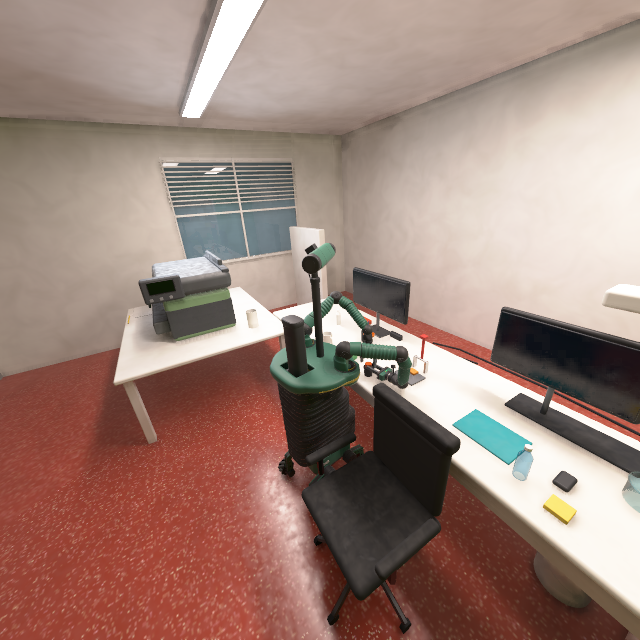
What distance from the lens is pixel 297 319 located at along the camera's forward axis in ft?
4.920

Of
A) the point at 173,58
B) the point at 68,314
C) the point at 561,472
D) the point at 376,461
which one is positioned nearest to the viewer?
the point at 561,472

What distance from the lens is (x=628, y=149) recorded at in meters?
2.173

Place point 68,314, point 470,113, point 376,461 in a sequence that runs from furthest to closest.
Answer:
point 68,314
point 470,113
point 376,461

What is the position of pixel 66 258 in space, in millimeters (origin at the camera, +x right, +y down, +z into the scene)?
(-3409, -827, 3672)

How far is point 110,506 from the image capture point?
199.4 cm

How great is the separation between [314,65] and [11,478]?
430.3 centimetres

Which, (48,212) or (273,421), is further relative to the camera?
(48,212)

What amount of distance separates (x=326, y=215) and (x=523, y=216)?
11.044 ft

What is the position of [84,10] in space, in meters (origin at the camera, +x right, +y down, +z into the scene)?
(-1.321, -1.736, 1.532)

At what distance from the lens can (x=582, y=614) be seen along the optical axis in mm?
1349

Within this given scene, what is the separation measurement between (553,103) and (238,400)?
417.2cm

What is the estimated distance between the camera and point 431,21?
1845mm

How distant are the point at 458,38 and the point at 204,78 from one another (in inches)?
79.84

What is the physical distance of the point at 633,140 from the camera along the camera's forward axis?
2.141 metres

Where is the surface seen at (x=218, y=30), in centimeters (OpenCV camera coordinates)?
(-61.8, -176.4, 166.3)

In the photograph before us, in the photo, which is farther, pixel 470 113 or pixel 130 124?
pixel 130 124

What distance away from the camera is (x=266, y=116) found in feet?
11.945

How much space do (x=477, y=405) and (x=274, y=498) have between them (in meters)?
1.529

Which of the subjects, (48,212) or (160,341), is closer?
(160,341)

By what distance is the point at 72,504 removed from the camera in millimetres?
2025

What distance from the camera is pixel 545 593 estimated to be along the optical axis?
1426 millimetres

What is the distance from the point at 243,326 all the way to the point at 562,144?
11.517ft
